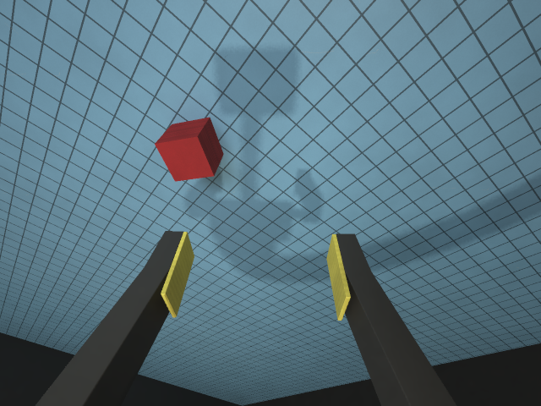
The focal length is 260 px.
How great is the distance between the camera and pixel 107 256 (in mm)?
356

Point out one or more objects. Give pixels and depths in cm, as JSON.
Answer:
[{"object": "cube", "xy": [190, 150], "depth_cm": 19.5}]

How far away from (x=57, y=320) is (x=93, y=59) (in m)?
0.553

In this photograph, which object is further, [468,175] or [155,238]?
[155,238]

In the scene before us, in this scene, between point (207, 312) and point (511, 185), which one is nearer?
point (511, 185)

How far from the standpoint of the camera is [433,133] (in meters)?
0.206

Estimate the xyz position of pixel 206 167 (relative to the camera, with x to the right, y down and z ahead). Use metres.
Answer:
(-0.050, -0.027, 0.204)

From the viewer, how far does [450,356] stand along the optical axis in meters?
0.470

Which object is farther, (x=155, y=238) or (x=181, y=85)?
(x=155, y=238)

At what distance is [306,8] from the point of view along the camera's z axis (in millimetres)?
161

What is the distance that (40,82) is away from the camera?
0.677 feet

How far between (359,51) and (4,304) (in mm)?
704

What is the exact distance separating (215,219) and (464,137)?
0.794 feet

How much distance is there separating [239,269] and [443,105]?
0.923 ft

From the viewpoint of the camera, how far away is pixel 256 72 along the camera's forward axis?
7.40 inches

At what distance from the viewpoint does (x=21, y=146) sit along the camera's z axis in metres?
0.248

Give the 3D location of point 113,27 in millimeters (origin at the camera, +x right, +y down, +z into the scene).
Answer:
(-107, -119, 177)

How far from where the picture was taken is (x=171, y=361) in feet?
2.030
